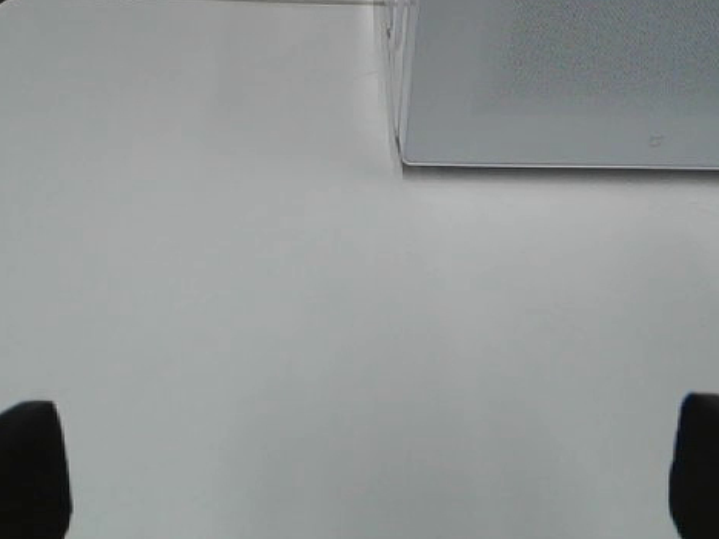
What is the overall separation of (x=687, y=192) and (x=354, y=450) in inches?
11.25

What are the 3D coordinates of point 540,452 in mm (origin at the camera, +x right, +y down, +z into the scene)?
(91, 92, 382)

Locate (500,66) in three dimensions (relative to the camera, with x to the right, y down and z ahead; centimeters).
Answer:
(8.2, -11.8, 43.9)

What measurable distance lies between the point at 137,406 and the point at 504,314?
0.21 m

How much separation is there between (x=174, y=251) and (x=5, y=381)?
0.12 meters

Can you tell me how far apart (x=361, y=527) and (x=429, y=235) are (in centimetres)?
19.1

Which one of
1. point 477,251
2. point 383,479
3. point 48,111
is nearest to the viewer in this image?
point 383,479

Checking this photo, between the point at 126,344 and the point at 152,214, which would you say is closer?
the point at 126,344

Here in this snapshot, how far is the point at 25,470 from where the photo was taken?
10.7 centimetres

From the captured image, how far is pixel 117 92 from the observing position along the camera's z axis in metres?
0.58

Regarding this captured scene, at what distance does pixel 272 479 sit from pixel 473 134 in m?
0.24

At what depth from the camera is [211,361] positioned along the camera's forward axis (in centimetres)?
41.8

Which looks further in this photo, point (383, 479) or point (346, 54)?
point (346, 54)

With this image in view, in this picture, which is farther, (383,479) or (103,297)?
(103,297)

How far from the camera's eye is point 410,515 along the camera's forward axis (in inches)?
14.22

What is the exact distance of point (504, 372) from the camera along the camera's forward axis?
0.41 m

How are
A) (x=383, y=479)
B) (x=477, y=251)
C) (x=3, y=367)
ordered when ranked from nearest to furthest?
(x=383, y=479), (x=3, y=367), (x=477, y=251)

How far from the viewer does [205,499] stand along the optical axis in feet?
1.21

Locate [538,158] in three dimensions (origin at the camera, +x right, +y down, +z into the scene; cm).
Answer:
(11.7, -7.3, 49.4)

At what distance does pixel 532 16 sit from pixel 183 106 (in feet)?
0.89

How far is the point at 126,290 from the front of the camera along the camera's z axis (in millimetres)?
451

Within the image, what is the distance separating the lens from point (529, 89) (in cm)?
45.2

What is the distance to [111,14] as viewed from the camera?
64.5 cm
